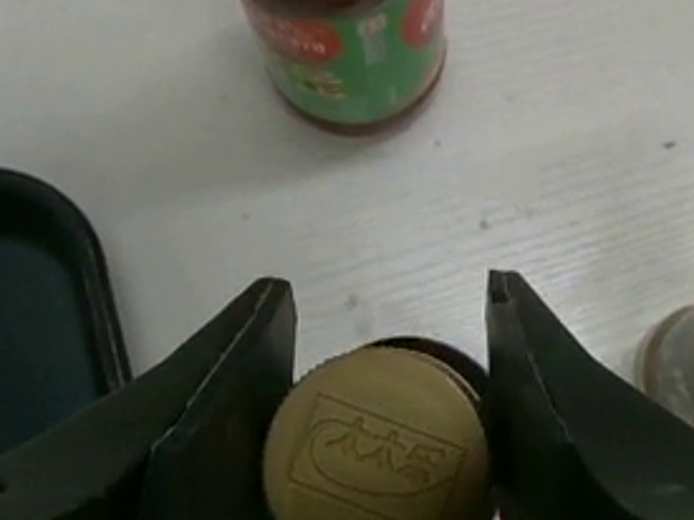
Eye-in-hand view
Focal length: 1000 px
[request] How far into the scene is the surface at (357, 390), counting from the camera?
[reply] Around 11.0 centimetres
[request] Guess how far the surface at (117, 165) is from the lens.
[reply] Around 30.4 centimetres
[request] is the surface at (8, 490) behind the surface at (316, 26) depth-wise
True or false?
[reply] False
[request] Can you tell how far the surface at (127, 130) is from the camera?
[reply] Around 30.6 centimetres
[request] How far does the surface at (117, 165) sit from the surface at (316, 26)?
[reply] Around 10.5 centimetres
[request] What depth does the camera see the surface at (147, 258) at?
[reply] Around 29.7 centimetres
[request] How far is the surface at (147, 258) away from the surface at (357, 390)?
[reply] Around 19.7 centimetres
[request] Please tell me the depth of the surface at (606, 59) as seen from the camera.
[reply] Around 29.8 centimetres
